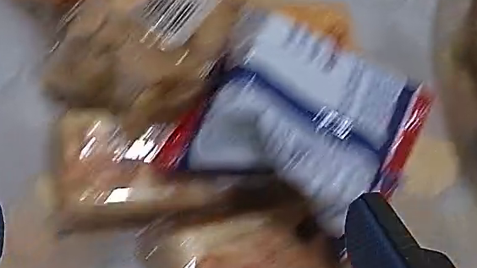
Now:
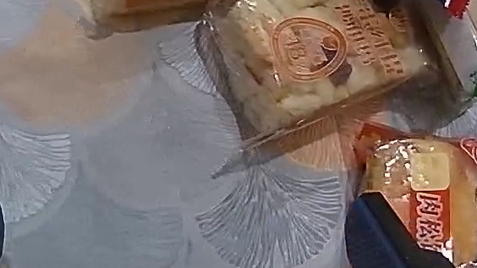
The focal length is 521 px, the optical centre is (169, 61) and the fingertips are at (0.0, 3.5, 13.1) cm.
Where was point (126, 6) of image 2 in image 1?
[83, 219]
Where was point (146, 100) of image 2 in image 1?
out of view
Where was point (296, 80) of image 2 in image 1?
out of view
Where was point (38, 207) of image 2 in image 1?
out of view
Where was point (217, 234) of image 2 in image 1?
out of view
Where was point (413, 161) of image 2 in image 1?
out of view
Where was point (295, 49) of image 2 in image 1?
out of view
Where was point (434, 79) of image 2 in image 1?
out of view
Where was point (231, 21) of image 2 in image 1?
[164, 249]
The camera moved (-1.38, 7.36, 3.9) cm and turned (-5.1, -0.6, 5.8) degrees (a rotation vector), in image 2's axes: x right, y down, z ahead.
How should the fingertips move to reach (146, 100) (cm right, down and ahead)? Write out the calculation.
Same point in image 1: out of view, so can't triangulate
Depth by eye ≈ 18.8 cm
Right of the camera = (x - centre x) * depth / focal length = (146 - 169) * 18.8 / 521 = -0.8 cm
Down from the camera = (y - centre y) * depth / focal length = (100 - 61) * 18.8 / 521 = 1.4 cm
From the fingertips = (right, down, depth) - fingertips = (-0.8, 1.4, 18.8) - (0.0, 3.5, 13.1) = (-0.8, -2.1, 5.7) cm
Between the fingers? no
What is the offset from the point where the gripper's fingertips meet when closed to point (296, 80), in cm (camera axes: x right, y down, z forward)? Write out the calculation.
Same point in image 1: out of view, so can't triangulate
Depth by eye ≈ 16.6 cm
Right of the camera = (x - centre x) * depth / focal length = (296 - 169) * 16.6 / 521 = 4.0 cm
Down from the camera = (y - centre y) * depth / focal length = (80 - 61) * 16.6 / 521 = 0.6 cm
From the fingertips = (right, down, depth) - fingertips = (4.0, 0.6, 16.6) - (0.0, 3.5, 13.1) = (4.0, -2.9, 3.5) cm
Between the fingers? no
